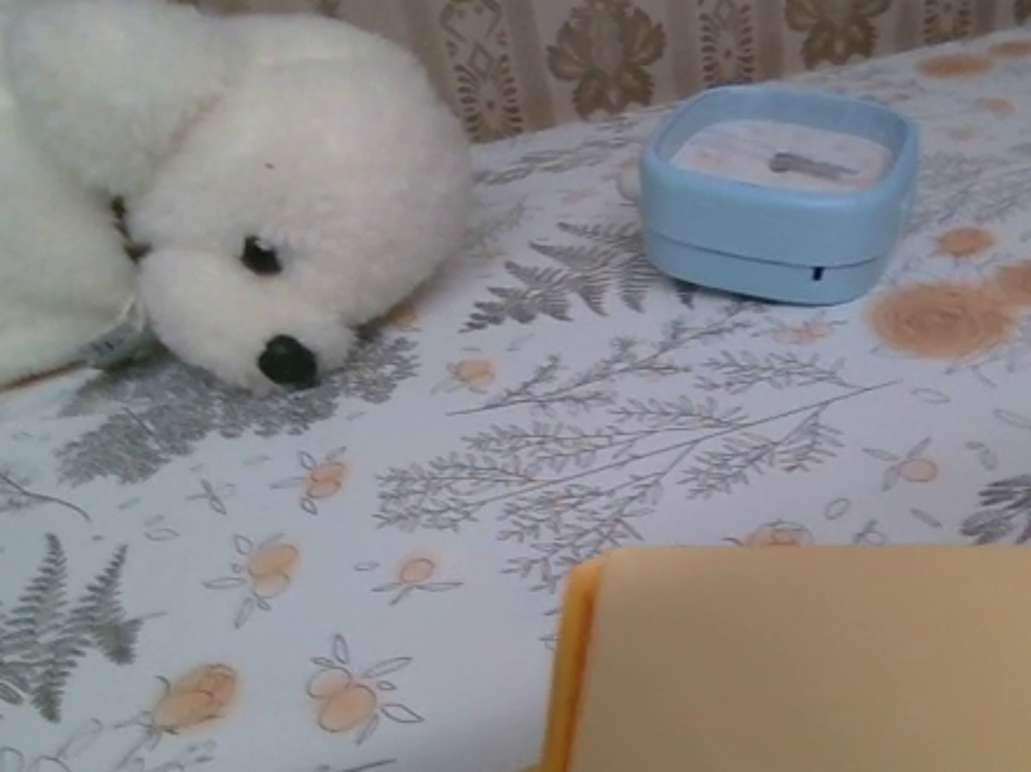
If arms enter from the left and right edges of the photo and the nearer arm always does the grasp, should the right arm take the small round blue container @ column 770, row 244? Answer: Yes
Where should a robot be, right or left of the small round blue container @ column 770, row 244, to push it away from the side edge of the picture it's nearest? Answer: Right
